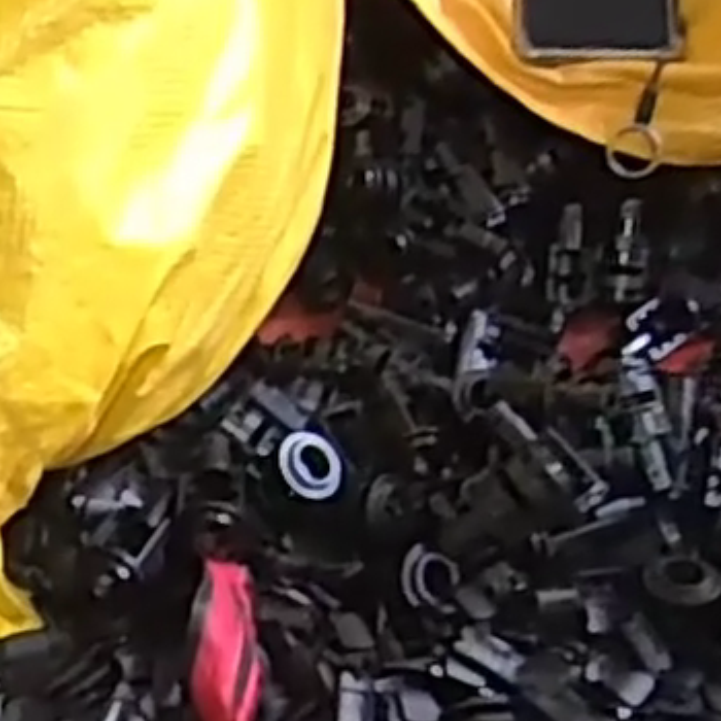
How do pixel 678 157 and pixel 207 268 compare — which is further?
pixel 678 157

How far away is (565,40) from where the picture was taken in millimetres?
686

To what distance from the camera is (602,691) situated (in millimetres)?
502

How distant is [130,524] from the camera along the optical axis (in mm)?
518

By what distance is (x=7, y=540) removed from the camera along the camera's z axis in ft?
1.653

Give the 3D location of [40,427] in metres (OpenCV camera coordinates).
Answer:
(-0.101, 0.021, 0.419)

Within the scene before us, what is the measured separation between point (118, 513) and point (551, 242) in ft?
0.905

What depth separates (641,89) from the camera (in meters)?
0.654

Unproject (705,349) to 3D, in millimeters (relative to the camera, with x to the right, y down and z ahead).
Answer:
(159, -4, 661)

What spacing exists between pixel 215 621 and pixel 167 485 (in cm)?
7.5

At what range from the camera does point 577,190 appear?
68.6 cm

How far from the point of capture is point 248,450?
21.75 inches

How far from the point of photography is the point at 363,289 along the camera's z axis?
2.253 ft

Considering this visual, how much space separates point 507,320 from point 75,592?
0.262 m

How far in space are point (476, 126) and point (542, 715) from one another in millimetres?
324

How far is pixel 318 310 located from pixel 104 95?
283mm

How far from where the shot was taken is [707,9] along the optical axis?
0.671 meters

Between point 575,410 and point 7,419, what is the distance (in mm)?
229

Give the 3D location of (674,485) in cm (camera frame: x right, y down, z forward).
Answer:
(12.5, 5.1, 56.6)

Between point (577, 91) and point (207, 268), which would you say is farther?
point (577, 91)
